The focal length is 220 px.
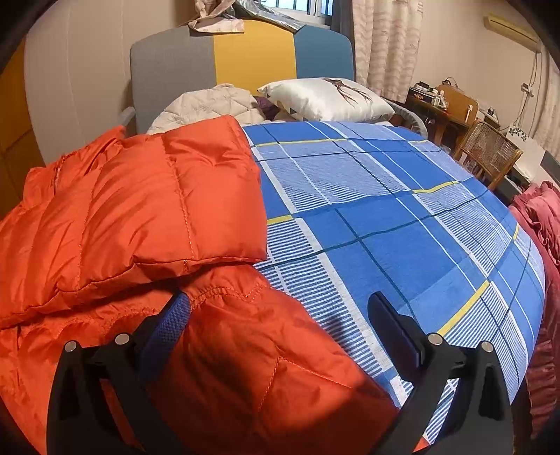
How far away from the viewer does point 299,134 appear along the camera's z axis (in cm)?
34.9

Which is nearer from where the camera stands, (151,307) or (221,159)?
(151,307)

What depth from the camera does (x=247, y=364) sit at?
0.278 ft

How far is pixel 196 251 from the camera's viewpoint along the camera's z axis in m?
0.101

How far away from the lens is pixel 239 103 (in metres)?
0.710

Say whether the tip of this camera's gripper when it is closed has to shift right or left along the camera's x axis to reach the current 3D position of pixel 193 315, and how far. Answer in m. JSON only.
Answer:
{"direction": "left", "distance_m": 0.048}

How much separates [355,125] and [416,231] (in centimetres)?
32.9

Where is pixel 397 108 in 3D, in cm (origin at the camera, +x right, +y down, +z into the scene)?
(56.4, -60.6, 80.7)

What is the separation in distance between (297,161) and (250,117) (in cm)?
57.1

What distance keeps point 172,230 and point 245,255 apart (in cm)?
4.2

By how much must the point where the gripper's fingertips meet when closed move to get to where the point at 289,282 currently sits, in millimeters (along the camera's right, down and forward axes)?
(5, 0, 28)

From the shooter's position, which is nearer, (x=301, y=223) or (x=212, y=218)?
(x=212, y=218)

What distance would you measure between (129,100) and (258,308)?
4.632ft

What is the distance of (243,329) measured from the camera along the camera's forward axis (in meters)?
0.094

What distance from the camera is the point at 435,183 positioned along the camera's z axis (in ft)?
0.938

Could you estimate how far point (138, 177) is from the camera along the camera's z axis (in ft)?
0.391

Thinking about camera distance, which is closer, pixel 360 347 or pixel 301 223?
pixel 360 347

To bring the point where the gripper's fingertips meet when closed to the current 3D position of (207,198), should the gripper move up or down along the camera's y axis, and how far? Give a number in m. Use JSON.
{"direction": "up", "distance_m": 0.057}

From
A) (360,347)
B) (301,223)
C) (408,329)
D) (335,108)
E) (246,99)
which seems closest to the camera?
(408,329)

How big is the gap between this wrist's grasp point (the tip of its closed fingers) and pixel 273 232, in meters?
0.073

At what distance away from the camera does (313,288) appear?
0.508 feet

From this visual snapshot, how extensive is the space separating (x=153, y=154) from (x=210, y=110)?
2.148 feet

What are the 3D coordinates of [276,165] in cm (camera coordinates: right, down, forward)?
(-0.6, -8.9, 27.1)

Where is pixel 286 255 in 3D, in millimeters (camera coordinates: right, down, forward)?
(5, 18, 175)

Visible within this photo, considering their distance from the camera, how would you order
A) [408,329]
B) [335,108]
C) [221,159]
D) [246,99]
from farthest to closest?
[246,99] → [335,108] → [221,159] → [408,329]

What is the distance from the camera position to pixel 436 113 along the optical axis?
1126mm

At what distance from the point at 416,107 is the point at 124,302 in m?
1.956
